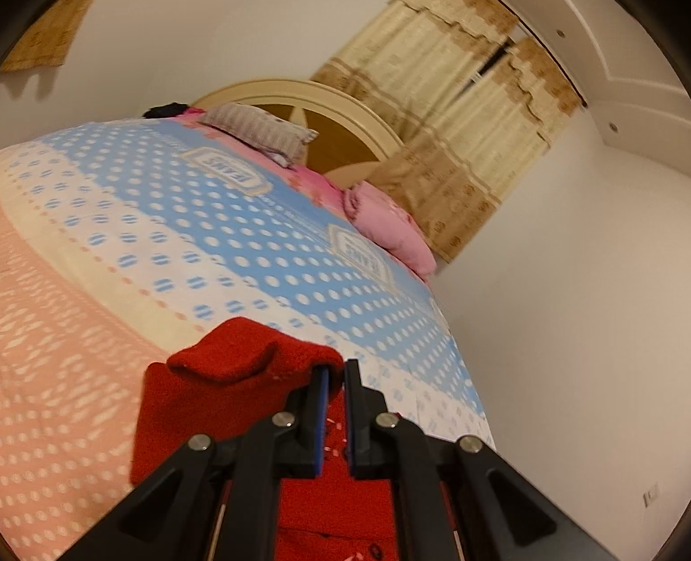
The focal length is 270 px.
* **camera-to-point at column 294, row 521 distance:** 0.19 metres
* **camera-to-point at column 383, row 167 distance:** 1.56 metres
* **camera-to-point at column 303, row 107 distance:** 1.40 metres
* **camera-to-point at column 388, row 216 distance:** 1.32 metres
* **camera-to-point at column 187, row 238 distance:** 0.43 metres
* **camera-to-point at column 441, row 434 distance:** 0.49 metres
